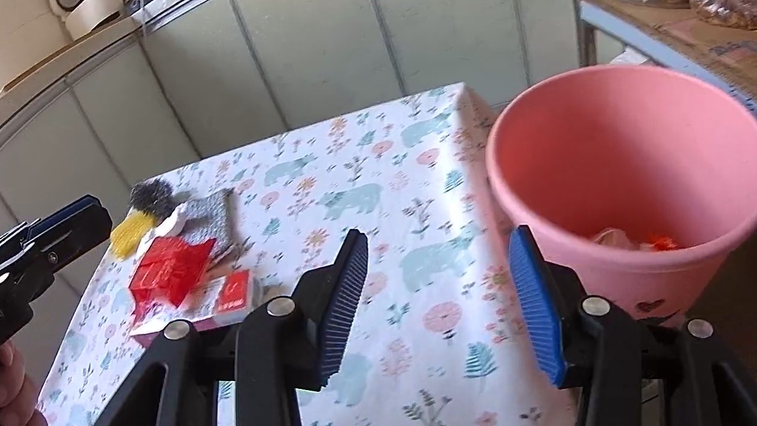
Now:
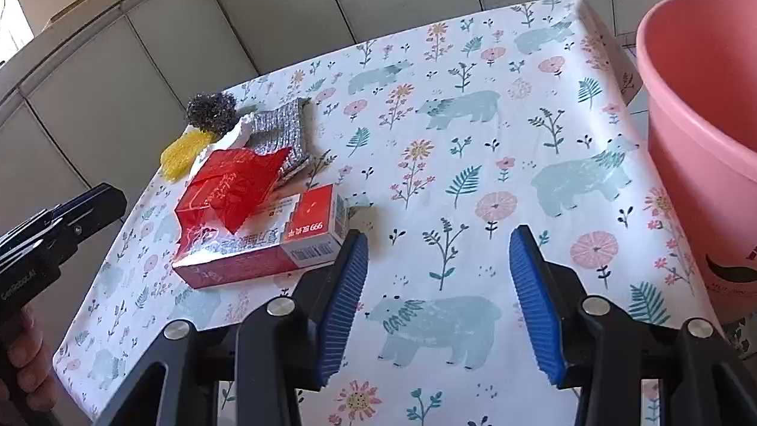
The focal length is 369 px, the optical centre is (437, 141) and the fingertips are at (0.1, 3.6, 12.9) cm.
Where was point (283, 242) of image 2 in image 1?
[214, 315]
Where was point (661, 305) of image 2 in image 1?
[490, 359]
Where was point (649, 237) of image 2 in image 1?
[483, 307]
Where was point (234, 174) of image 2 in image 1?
[174, 260]
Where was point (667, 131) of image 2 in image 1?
[511, 216]
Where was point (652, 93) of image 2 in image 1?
[493, 187]
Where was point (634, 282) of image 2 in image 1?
[471, 341]
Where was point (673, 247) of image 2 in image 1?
[502, 314]
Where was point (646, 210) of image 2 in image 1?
[483, 285]
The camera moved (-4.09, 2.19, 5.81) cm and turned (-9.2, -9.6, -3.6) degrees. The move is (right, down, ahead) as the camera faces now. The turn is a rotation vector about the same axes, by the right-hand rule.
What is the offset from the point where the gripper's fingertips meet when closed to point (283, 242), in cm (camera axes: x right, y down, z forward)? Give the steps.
Same point in image 1: (214, 315)
Lens distortion: too large to triangulate
Depth ≈ 19.3 cm
Right of the camera ≈ -8.9 cm
Down from the camera ≈ 5.8 cm
Offset = (right, down, depth) - fingertips = (-8.9, 5.8, 19.3) - (0.1, 3.6, 12.9) = (-9.0, 2.2, 6.4) cm
Between the fingers? no
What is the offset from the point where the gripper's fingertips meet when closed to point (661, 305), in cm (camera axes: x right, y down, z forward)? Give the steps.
Same point in image 1: (490, 359)
Lens distortion: too large to triangulate
Depth ≈ 12.0 cm
Right of the camera ≈ 9.1 cm
Down from the camera ≈ 6.7 cm
Offset = (right, down, depth) - fingertips = (9.1, 6.7, 12.0) - (0.1, 3.6, 12.9) = (9.0, 3.1, -0.9) cm
Between the fingers? no
